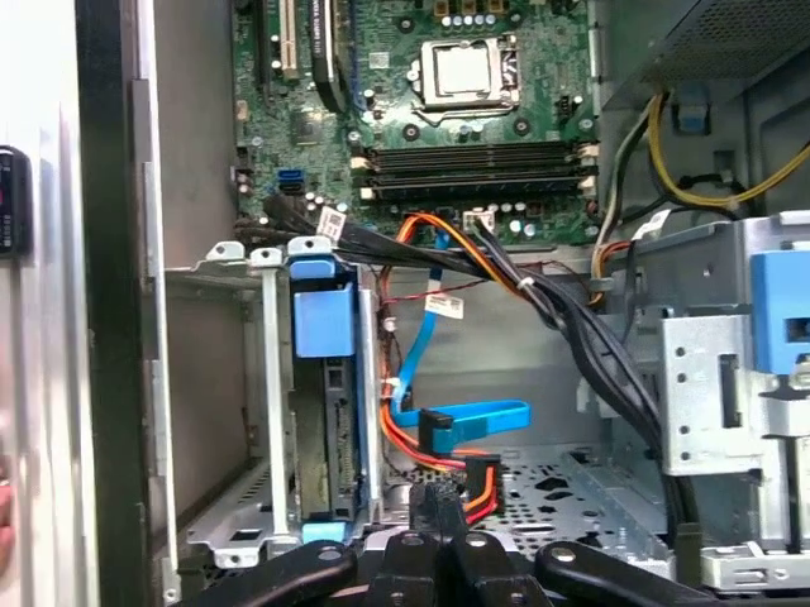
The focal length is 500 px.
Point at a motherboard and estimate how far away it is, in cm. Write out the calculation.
Position in the image: (384, 110)
Opposite edges: (236, 123), (595, 123)
Span in pixels = 595 − 236 = 359 px
Actual span ≈ 24.3 cm
Distance from the camera = focal length × actual span / span in pixels = 500 × 24.3 / 359 = 33.8 cm
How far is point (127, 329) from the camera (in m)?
0.184
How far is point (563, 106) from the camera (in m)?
0.329
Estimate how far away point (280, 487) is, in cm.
20.1
